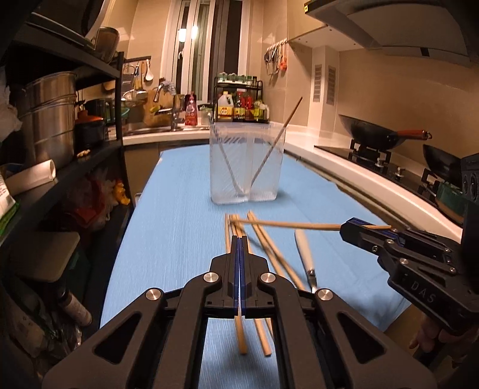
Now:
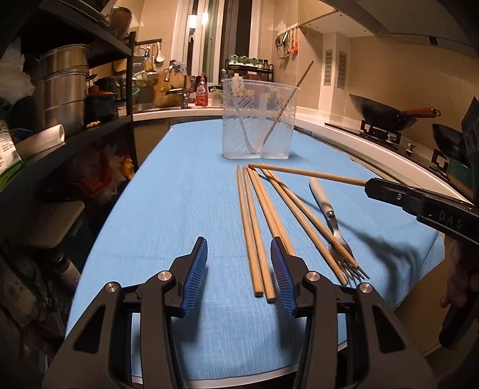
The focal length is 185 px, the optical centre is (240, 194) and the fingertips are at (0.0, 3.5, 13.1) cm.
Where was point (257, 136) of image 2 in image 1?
[245, 177]
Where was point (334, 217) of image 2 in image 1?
[314, 276]
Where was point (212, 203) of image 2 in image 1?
[202, 266]
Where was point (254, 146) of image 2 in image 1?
[241, 189]
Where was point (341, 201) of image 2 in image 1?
[324, 252]
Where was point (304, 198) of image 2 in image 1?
[290, 256]
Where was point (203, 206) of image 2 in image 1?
[194, 269]
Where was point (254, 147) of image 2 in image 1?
[242, 189]
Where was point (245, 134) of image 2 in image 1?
[233, 176]
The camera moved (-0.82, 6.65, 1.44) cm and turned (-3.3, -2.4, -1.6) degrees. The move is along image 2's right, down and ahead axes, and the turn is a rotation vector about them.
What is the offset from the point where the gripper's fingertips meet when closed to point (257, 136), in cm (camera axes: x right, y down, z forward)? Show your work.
Match in image 1: (245, 177)
Lens distortion: too large to triangulate
Depth by eye ≈ 34.3 cm
Right of the camera ≈ 3.4 cm
Down from the camera ≈ -11.4 cm
Offset = (right, down, depth) − fingertips = (3.4, -11.4, 34.3) − (0.0, 3.5, 13.1) = (3.4, -14.9, 21.2) cm
Between the fingers? no
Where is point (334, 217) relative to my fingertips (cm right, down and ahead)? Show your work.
Match in image 1: (314, 276)
Lens distortion: too large to triangulate
Depth by eye ≈ 18.5 cm
Right of the camera ≈ 10.5 cm
Down from the camera ≈ 2.6 cm
Offset = (right, down, depth) − fingertips = (10.5, 2.6, 18.5) − (0.0, 3.5, 13.1) = (10.5, -0.9, 5.4) cm
Between the fingers? no
